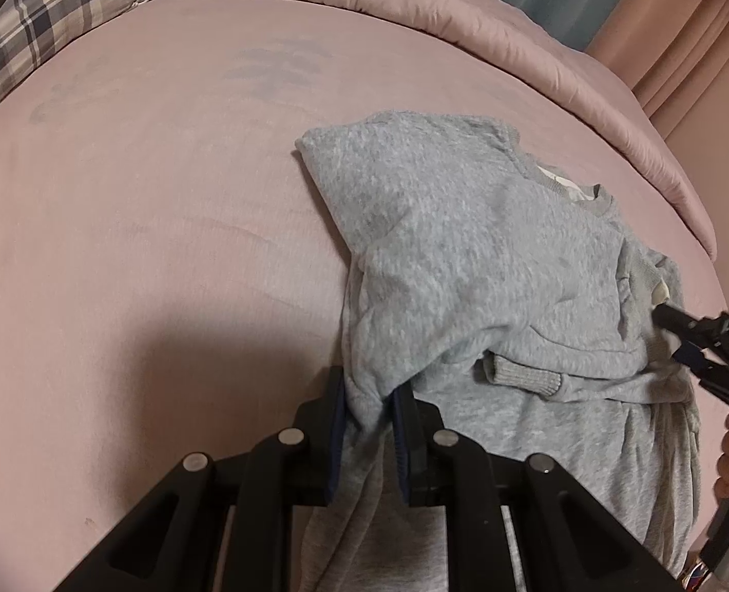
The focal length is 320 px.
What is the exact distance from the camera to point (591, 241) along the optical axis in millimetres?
206

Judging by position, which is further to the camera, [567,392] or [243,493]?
[567,392]

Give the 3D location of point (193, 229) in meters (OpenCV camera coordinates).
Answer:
(-0.079, -0.031, 0.129)

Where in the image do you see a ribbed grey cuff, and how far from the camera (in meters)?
[524, 376], 0.131 meters

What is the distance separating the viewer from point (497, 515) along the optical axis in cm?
4.9

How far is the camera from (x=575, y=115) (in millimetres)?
418

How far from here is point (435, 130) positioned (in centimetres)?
21.1

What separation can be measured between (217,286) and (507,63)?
0.540 metres

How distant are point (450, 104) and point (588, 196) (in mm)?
169

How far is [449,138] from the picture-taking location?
212 mm

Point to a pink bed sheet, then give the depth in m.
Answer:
(139,194), 0.128 m

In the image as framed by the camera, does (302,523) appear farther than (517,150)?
No

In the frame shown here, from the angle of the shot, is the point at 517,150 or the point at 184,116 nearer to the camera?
the point at 184,116

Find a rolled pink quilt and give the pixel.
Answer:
(473, 19)

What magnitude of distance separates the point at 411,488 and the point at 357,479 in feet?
0.145

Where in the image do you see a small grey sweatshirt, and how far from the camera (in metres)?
[463,250], 0.136 metres

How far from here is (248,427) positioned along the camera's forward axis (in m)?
0.102

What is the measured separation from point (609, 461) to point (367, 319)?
0.164m

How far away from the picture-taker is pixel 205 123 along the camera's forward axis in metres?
0.161

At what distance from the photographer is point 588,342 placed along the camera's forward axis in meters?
0.156

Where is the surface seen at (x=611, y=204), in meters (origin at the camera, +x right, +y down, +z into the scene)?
(0.264, -0.100, 0.252)
